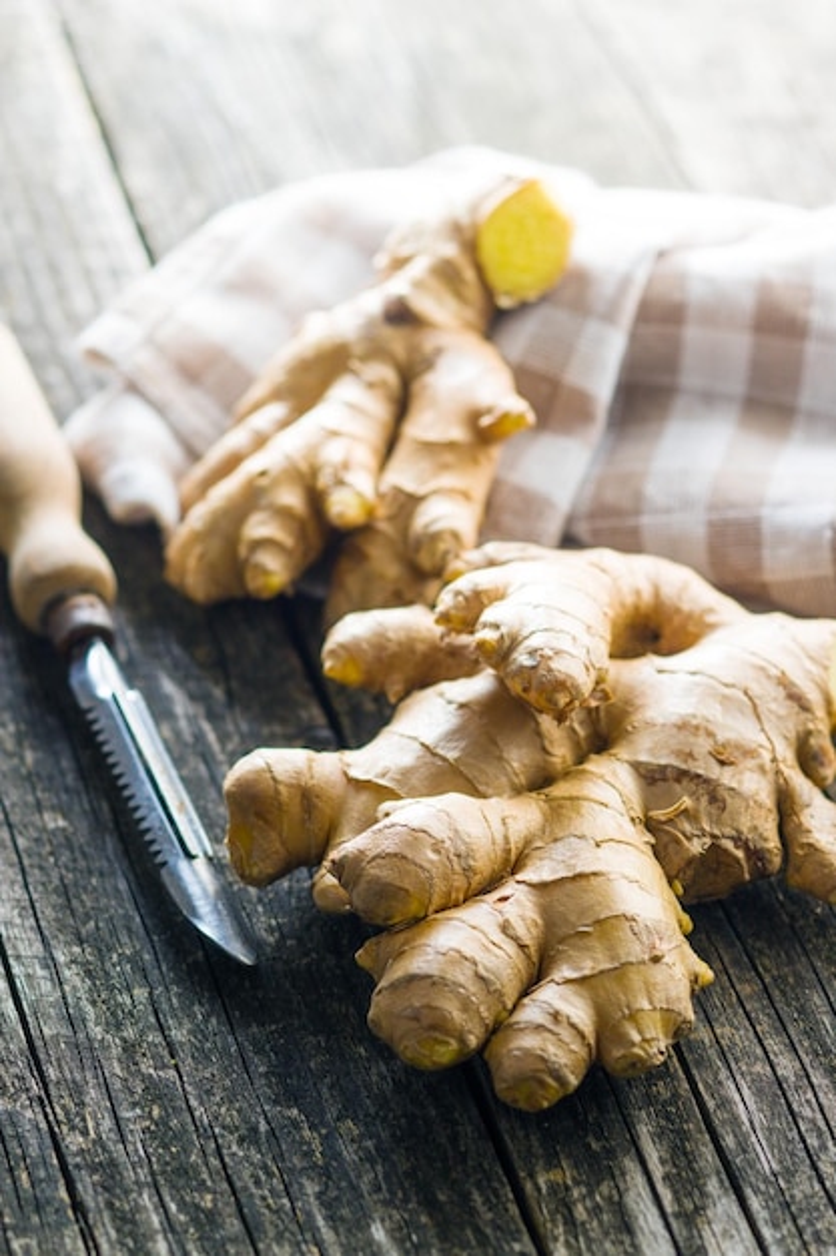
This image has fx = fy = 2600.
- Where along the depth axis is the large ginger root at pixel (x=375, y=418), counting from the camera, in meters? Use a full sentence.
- The large ginger root at pixel (x=375, y=418) lies at roughly 0.559 m from the camera.
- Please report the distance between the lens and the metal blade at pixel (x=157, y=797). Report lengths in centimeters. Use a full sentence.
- The depth of the metal blade at pixel (x=157, y=797) is 50.0 cm.
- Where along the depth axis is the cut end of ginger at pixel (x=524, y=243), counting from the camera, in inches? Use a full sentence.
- Measured from the camera, the cut end of ginger at pixel (x=524, y=243) is 22.5 in away.
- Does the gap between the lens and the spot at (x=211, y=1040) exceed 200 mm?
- yep
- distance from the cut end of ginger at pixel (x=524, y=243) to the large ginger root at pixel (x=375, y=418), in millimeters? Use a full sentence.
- The cut end of ginger at pixel (x=524, y=243) and the large ginger root at pixel (x=375, y=418) are 53 mm apart.
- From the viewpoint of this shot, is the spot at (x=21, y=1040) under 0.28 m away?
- nope
